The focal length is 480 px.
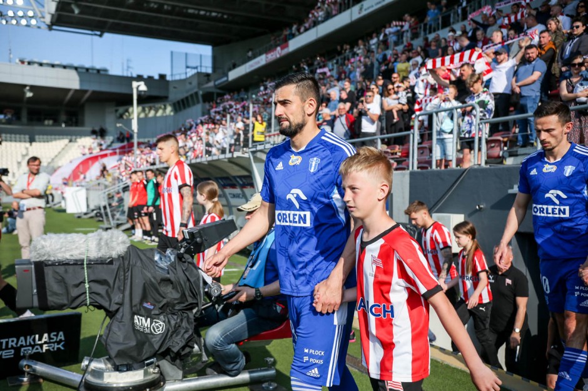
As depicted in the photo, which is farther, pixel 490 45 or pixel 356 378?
pixel 490 45

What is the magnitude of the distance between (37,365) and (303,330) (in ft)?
8.64

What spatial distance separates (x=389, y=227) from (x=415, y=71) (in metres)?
9.93

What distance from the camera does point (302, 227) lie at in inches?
104

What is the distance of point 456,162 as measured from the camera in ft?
25.3

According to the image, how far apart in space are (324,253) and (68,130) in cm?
5720

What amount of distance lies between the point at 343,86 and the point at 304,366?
43.6 ft

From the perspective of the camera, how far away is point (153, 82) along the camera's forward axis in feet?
162

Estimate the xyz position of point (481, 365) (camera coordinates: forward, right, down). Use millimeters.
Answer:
(2020, 791, 717)

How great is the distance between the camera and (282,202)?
108 inches

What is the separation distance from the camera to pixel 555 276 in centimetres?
357

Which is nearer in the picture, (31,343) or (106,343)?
(106,343)

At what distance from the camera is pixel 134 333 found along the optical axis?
116 inches

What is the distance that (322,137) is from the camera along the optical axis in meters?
2.77

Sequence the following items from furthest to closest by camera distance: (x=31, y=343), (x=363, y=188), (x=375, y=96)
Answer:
(x=375, y=96)
(x=31, y=343)
(x=363, y=188)

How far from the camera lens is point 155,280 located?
301 cm

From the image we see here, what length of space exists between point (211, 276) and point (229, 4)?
1330 inches

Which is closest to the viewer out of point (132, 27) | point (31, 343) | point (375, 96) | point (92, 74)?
point (31, 343)

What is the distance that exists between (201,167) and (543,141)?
1407 cm

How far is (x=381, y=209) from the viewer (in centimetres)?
234

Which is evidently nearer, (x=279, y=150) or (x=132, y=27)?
(x=279, y=150)

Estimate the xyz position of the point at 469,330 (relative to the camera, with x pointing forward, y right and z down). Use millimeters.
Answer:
(6074, 2221, 1706)

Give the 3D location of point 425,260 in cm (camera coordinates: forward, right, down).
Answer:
(222, 61, 30)
